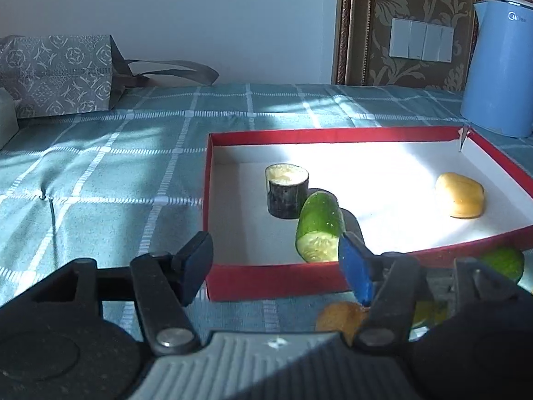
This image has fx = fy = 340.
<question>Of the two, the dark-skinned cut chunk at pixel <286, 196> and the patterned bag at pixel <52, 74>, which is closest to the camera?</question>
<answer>The dark-skinned cut chunk.</answer>
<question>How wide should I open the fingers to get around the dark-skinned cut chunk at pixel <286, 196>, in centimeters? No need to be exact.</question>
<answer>3 cm.</answer>
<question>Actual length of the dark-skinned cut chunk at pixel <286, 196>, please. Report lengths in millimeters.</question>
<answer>46 mm.</answer>
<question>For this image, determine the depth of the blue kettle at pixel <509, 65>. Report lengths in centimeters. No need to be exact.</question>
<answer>46 cm.</answer>
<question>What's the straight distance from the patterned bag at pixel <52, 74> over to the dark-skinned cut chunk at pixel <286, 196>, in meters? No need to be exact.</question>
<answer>0.43 m.</answer>
